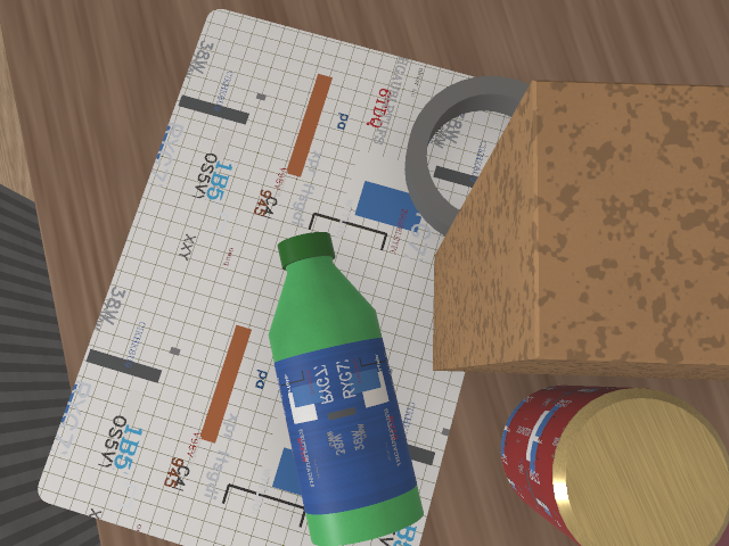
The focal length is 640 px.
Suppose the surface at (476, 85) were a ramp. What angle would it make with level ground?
0°
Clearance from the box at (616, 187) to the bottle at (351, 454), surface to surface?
2.5 cm
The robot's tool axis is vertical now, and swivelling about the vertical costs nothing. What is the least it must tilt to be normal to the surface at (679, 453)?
0°
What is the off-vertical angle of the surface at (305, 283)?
60°
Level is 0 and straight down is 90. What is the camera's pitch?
81°
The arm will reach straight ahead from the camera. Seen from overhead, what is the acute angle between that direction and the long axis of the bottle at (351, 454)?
12°
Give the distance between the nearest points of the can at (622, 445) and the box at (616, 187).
0.6 cm
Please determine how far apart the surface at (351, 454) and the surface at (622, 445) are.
12.2 cm
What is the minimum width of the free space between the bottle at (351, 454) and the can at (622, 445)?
5.0 cm
